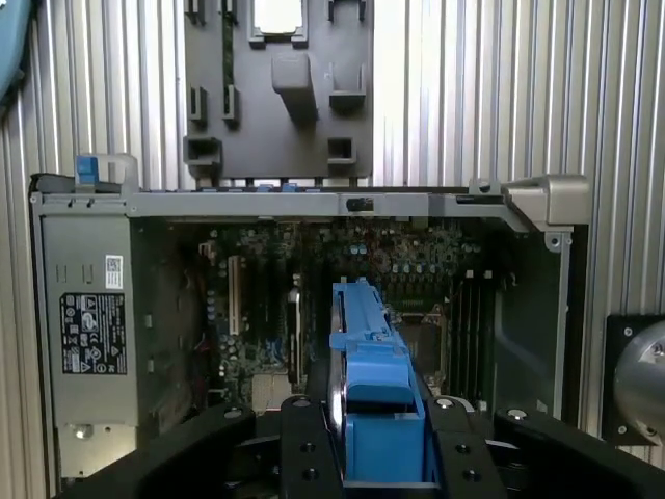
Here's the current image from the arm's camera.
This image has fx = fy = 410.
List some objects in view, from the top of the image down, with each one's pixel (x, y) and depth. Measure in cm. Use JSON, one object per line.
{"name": "dark gray plastic holder", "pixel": [284, 108], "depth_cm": 45.4}
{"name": "blue plastic object", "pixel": [86, 166], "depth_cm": 30.5}
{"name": "round silver metal part", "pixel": [639, 374], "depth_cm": 45.2}
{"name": "round silver metal part", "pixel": [84, 431], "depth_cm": 32.0}
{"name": "blue plastic object", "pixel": [384, 435], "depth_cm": 11.0}

